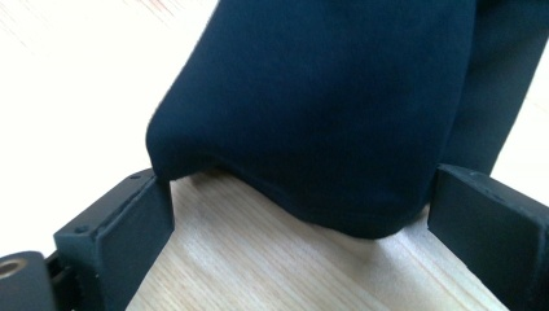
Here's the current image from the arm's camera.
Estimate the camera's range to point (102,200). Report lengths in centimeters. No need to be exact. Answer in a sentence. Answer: I'd say 7 centimeters.
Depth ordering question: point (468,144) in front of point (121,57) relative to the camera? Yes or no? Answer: Yes.
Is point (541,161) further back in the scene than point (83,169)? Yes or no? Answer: Yes.
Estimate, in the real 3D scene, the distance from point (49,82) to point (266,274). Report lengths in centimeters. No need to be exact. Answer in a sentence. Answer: I'd say 11 centimeters.
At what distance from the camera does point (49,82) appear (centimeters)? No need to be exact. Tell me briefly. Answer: Estimated at 11 centimeters.
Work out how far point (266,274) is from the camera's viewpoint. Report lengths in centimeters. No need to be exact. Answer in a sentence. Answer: Point (266,274) sits about 10 centimeters away.
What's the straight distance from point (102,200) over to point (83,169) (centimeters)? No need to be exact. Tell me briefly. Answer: About 4 centimeters.
